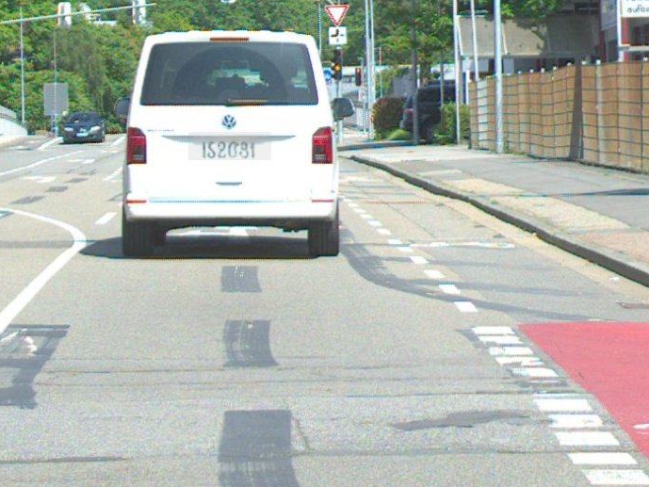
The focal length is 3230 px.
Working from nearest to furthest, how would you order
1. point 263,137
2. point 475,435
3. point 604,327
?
1. point 475,435
2. point 604,327
3. point 263,137

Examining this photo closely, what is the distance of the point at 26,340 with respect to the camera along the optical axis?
62.8ft

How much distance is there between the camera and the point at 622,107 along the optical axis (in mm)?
53095

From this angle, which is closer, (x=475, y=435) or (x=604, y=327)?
(x=475, y=435)

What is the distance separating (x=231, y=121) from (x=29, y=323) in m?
6.84

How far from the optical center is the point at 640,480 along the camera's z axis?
12.3m

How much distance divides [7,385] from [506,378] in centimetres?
259

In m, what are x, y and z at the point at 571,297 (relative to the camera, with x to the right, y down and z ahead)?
(1.76, 0.38, 23.04)

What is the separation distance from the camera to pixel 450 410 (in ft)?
48.7

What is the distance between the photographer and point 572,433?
1389cm

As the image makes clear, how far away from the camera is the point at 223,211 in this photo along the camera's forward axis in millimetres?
26973

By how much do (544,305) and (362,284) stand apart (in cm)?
261

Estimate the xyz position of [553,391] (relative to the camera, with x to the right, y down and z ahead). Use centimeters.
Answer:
(113, 72, 1588)

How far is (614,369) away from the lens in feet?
56.0

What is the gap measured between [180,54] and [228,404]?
1204 cm

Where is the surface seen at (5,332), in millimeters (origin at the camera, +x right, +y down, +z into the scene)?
(-1940, 540, 19648)

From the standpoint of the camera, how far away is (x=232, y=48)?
2706cm

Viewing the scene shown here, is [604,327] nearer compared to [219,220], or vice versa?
[604,327]

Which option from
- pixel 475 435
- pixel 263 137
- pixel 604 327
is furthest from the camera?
pixel 263 137

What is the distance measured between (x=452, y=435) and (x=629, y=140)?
39277 millimetres

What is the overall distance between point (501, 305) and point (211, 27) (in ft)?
19.6

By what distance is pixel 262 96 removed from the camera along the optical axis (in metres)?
27.1

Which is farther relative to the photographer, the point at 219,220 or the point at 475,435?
the point at 219,220
